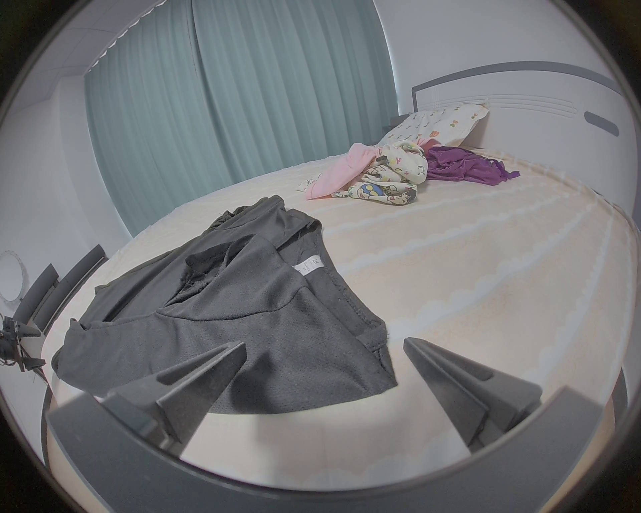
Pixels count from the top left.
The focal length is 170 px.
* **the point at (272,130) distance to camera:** 1238 millimeters
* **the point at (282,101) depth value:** 1103 millimeters
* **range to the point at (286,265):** 177 millimeters
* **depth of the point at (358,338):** 99 millimeters
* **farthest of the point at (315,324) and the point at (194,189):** the point at (194,189)
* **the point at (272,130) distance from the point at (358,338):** 1649 millimeters
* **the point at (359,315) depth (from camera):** 115 millimeters
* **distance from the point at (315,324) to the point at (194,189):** 1949 millimeters
